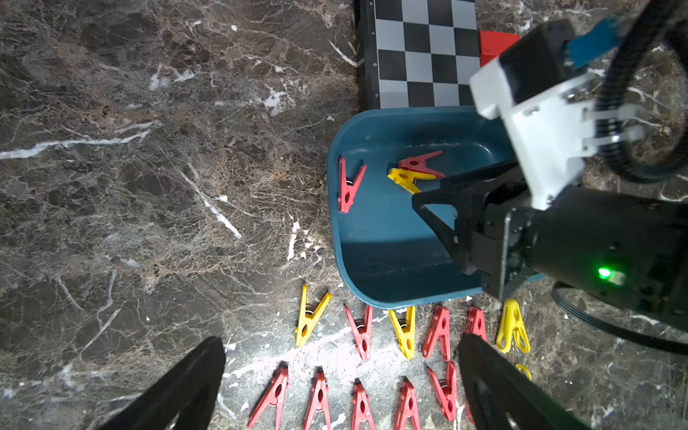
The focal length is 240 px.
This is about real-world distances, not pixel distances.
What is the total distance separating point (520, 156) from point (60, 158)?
37.6cm

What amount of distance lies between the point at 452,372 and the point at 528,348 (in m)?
0.101

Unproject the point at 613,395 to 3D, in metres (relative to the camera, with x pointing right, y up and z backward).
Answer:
(0.374, -0.238, -0.327)

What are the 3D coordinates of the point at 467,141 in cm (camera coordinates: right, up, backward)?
(16.1, 7.9, -30.0)

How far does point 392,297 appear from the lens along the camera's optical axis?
0.217 meters

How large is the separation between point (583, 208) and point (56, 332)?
41.0 centimetres

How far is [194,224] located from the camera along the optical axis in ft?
0.794

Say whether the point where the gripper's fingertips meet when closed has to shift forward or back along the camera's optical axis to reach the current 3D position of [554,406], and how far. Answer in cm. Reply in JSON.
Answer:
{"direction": "back", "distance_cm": 3.5}

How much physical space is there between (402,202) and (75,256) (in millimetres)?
327

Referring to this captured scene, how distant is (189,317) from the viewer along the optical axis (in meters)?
0.236

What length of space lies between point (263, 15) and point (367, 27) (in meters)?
0.116

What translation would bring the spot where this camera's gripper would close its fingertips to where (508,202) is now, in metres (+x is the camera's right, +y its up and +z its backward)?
(0.103, 0.054, -0.050)

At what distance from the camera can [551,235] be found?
14.3 centimetres

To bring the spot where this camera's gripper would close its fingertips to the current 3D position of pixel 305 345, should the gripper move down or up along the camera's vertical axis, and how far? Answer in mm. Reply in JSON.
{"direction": "down", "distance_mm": 85}

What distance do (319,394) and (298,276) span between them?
115 mm

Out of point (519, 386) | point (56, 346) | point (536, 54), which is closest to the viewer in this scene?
point (519, 386)

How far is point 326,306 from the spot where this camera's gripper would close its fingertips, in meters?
0.174

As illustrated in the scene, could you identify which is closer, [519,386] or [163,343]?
[519,386]

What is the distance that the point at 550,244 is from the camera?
143 millimetres

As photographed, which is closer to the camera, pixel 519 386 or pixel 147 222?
pixel 519 386

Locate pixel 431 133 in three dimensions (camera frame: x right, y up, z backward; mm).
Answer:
(106, 79, -271)

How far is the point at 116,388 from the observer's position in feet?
0.724

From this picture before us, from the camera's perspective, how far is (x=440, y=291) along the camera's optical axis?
0.727ft

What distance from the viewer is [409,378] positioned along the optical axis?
276 millimetres

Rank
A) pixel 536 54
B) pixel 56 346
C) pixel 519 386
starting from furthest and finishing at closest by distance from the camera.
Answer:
pixel 56 346 > pixel 536 54 > pixel 519 386

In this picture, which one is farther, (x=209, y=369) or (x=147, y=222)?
(x=147, y=222)

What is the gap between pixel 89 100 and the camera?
231mm
